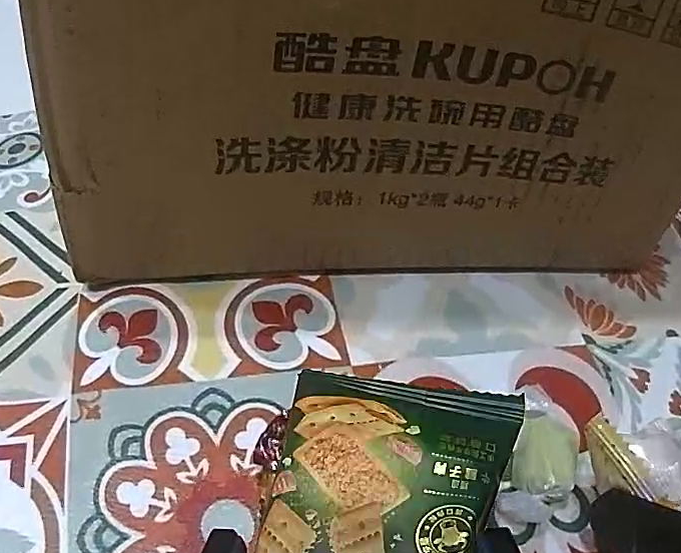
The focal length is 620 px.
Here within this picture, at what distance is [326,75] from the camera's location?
0.164 m

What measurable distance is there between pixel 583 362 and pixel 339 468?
12.8 cm

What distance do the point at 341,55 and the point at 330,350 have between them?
95 millimetres

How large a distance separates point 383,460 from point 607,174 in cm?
14.1

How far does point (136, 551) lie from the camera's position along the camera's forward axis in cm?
14.7

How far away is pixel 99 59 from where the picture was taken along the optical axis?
0.147m

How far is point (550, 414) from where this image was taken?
185 millimetres

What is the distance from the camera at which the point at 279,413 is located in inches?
7.23

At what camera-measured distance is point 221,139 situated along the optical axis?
0.174 m

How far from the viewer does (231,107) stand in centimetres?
16.7

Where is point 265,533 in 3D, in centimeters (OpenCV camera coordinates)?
(-1.5, 4.9, 11.2)

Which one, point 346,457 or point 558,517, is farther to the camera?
point 558,517

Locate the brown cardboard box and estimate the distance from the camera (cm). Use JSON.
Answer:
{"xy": [367, 89], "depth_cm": 16.9}

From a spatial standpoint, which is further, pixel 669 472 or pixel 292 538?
pixel 669 472

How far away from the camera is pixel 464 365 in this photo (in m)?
0.205

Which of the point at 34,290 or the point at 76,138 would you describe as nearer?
the point at 76,138

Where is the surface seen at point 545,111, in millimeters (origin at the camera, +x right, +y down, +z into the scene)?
(63, -53, 182)

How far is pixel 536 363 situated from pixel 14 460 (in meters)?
0.177
